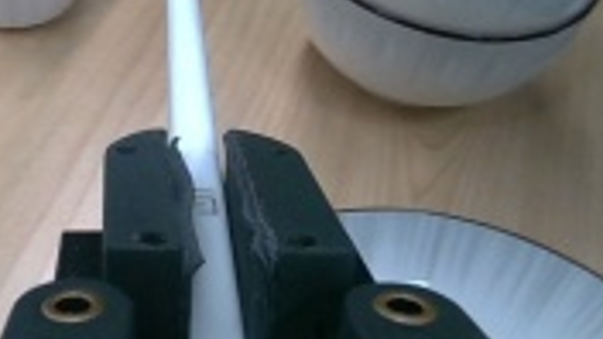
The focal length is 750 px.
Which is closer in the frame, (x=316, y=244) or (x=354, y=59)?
(x=316, y=244)

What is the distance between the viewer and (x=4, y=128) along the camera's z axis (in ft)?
0.96

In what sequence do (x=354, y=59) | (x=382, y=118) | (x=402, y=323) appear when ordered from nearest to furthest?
1. (x=402, y=323)
2. (x=354, y=59)
3. (x=382, y=118)

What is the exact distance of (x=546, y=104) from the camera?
0.35 meters

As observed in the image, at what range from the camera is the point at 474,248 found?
25.2 cm

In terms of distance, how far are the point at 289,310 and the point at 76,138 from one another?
23.2cm

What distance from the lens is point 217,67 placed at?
1.103 feet

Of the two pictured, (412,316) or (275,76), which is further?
(275,76)

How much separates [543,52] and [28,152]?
19.7 cm

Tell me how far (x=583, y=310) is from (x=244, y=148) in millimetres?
172

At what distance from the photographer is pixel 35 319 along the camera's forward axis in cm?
6.9

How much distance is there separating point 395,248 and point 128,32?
0.17 meters

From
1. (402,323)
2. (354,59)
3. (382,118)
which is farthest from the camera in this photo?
(382,118)

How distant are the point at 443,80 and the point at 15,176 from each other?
0.17 metres

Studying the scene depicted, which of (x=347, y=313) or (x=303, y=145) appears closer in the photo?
(x=347, y=313)

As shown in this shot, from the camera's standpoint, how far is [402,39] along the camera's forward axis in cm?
28.0

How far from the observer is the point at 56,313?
0.236ft

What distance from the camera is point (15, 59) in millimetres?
318

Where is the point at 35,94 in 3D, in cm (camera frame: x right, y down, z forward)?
(-11.4, -3.3, 30.7)

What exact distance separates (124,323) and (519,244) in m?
0.20

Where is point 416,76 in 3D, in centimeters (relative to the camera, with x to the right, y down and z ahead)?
(4.1, -3.4, 29.3)

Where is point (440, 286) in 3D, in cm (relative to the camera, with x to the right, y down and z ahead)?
(4.3, 3.8, 25.3)

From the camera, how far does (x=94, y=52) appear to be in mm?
330
